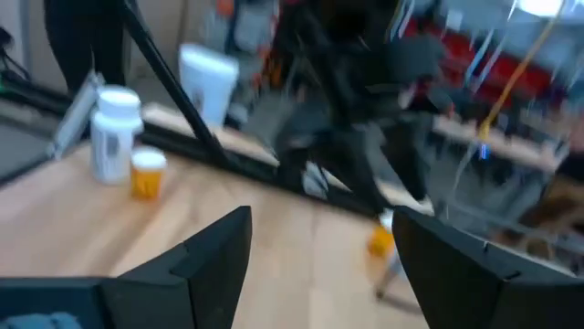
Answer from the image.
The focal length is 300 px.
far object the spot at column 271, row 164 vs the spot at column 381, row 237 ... The spot at column 271, row 164.
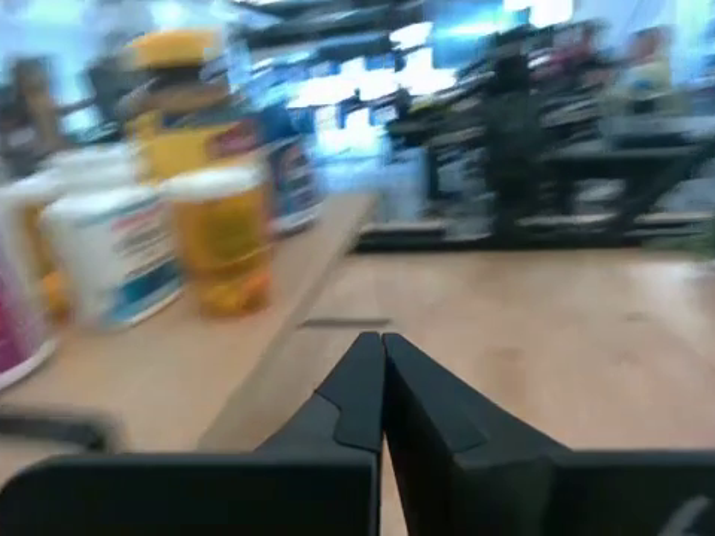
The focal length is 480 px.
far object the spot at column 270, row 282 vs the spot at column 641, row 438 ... The spot at column 641, row 438.
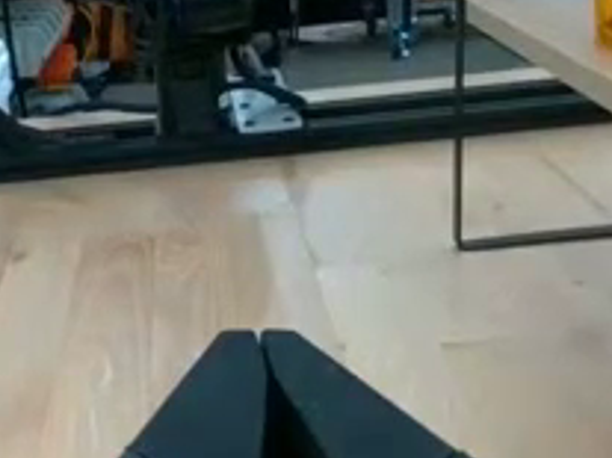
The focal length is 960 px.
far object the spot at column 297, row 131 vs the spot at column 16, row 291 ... The spot at column 297, row 131.
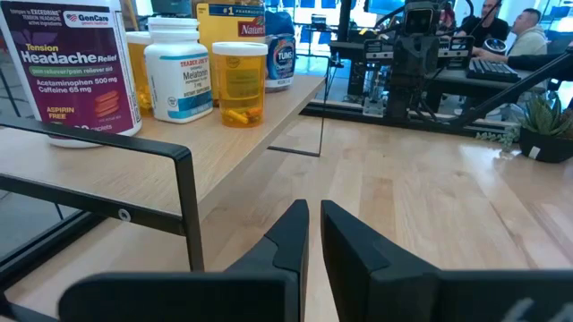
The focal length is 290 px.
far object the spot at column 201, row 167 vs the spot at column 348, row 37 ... The spot at column 348, row 37.
